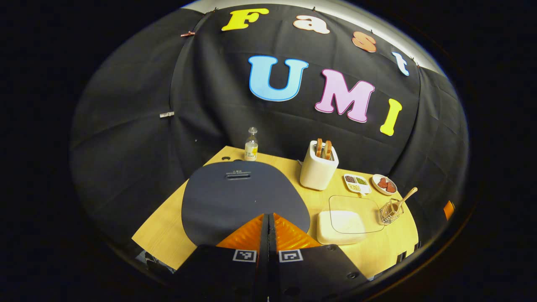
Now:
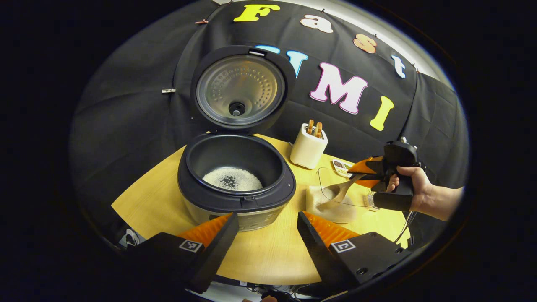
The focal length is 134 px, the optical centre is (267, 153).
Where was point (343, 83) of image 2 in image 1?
[349, 90]
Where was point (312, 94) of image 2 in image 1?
[317, 106]
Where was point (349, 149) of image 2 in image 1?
[361, 160]
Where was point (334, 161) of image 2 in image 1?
[346, 176]
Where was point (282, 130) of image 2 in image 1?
[289, 147]
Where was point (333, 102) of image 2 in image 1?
[340, 112]
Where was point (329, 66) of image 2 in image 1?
[332, 72]
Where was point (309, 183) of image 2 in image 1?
[320, 207]
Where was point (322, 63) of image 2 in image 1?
[324, 70]
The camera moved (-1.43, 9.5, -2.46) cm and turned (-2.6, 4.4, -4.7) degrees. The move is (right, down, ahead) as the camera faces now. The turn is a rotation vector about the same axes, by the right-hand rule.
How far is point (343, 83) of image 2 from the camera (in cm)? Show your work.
In image 1: (349, 90)
Lens distortion: too large to triangulate
Depth ~ 62.5 cm
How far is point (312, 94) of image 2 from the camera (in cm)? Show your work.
In image 1: (317, 106)
Lens distortion: too large to triangulate
Depth ~ 69.5 cm
